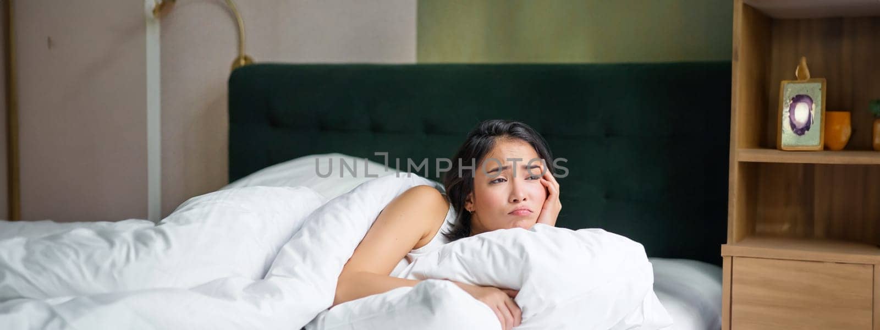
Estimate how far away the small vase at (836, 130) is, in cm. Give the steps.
Opposite edges: (838, 111), (838, 150)
Physical span ≈ 9.9 cm
Span in pixels = 150 − 111 = 39 px
Focal length ≈ 710 px
Distance = focal length × physical span / span in pixels = 710 × 9.9 / 39 = 180.2 cm
